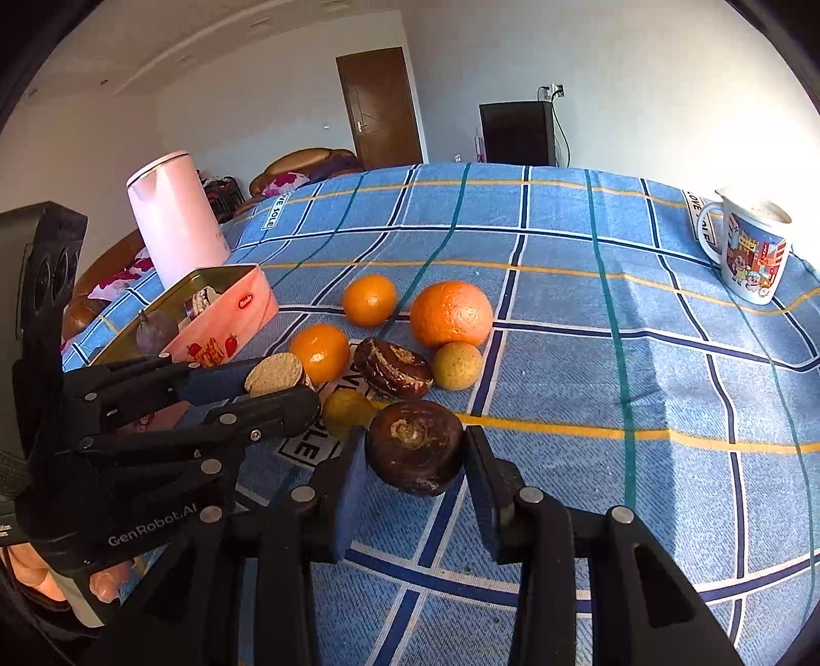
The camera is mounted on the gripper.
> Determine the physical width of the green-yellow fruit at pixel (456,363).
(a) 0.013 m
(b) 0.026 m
b
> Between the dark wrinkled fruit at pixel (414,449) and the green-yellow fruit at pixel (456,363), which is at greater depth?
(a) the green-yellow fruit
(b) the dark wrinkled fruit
a
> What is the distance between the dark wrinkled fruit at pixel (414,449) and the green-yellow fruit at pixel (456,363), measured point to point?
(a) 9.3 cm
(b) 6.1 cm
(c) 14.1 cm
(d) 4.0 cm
b
